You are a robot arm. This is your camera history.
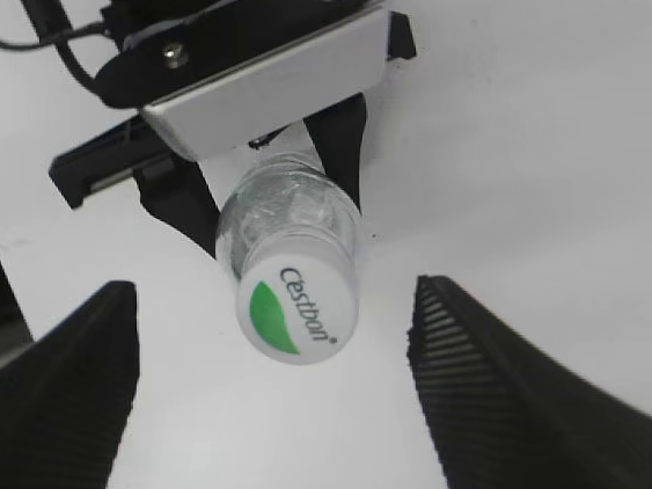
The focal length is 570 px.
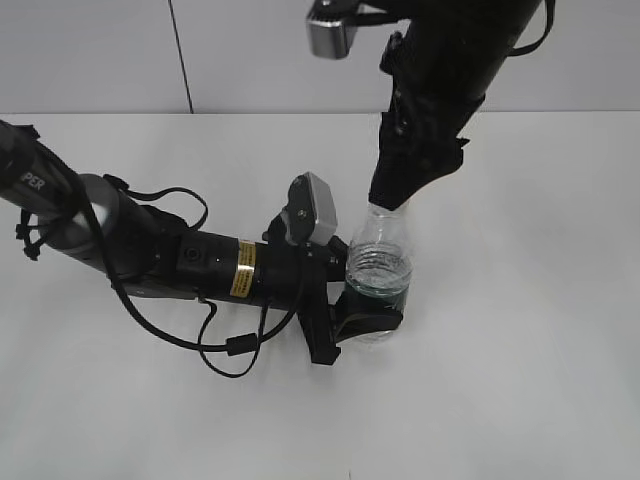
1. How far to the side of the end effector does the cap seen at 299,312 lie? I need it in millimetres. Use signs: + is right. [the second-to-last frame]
+5
